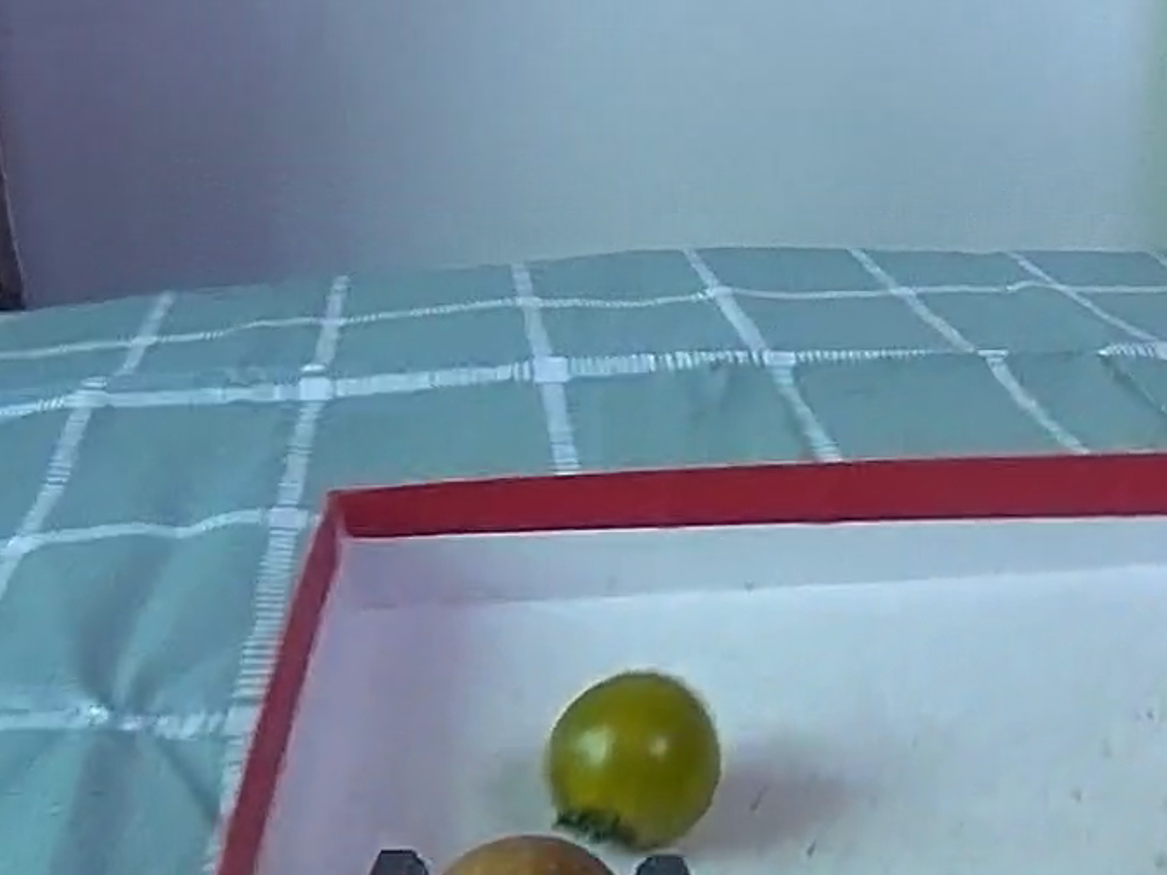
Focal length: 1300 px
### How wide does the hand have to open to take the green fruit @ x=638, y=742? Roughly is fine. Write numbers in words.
Three centimetres.

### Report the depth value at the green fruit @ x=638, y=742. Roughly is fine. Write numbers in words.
Twenty-five centimetres.

